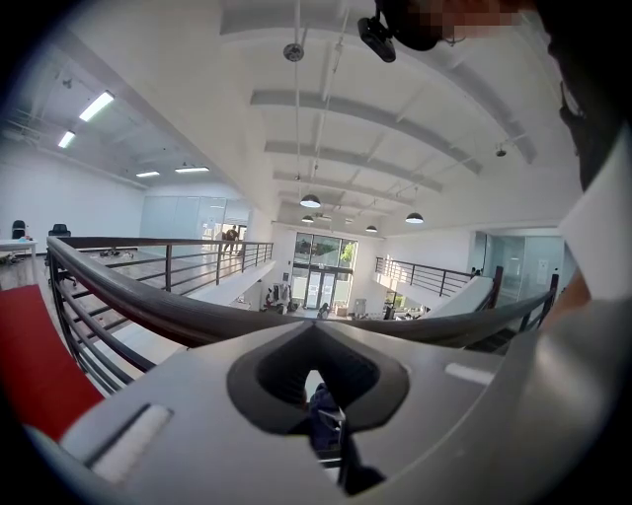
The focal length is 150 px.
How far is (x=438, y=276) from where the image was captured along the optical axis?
3806mm

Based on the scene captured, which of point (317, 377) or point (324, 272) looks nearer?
point (317, 377)

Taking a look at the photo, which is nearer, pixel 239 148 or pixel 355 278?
pixel 239 148

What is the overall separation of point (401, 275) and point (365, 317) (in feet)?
11.217

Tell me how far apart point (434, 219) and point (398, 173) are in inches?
77.13

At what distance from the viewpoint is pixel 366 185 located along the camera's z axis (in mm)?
4661

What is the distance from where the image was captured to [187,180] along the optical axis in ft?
13.386

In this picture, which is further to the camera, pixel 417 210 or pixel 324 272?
pixel 324 272

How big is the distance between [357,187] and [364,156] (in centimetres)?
144.6

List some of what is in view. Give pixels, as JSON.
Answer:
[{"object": "handrail", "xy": [149, 305]}]

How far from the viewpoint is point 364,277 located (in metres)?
7.508

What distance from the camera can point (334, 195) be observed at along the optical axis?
5769mm

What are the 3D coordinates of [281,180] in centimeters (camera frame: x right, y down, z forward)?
(-105.6, -246.2, 470.7)

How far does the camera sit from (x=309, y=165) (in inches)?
156.99

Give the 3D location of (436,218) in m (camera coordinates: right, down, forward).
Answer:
(3.900, -1.074, 3.860)

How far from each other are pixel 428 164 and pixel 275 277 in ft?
24.286

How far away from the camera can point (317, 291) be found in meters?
7.679

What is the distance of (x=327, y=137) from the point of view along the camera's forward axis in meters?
2.899
